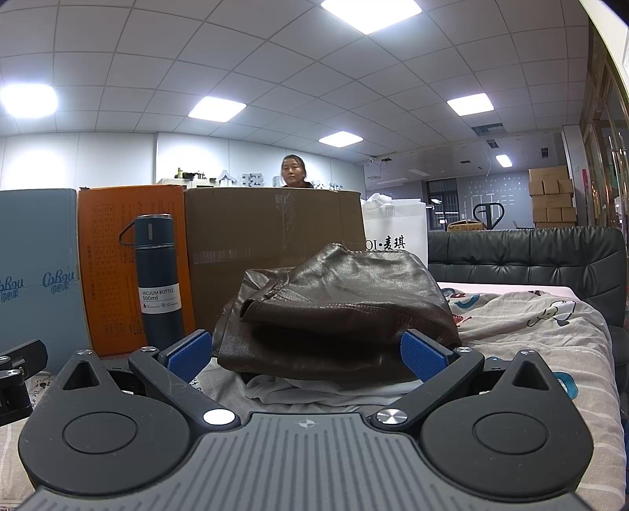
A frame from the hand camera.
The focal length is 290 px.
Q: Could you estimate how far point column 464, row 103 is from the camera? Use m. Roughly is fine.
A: It's about 3.0 meters away.
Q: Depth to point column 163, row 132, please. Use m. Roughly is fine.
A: Around 3.6 meters.
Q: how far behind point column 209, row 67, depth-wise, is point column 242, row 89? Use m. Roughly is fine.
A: Roughly 0.5 meters.
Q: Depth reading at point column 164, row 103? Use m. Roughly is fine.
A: Roughly 2.8 meters.
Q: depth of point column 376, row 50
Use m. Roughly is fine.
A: Estimated at 2.2 meters.
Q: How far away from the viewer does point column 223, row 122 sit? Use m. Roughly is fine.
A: The camera is 3.6 meters from point column 223, row 122.
